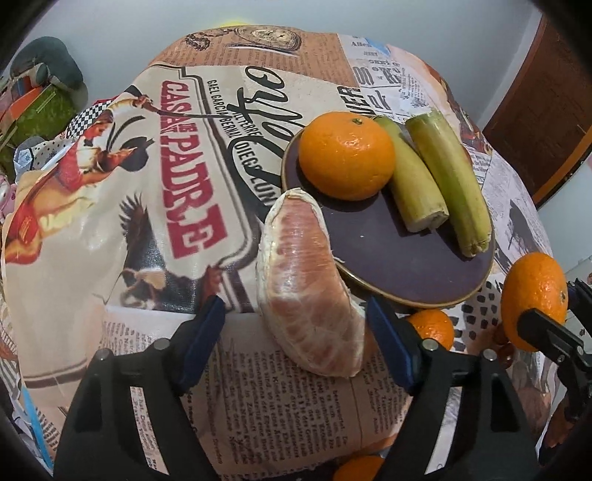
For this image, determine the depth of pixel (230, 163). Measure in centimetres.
16.7

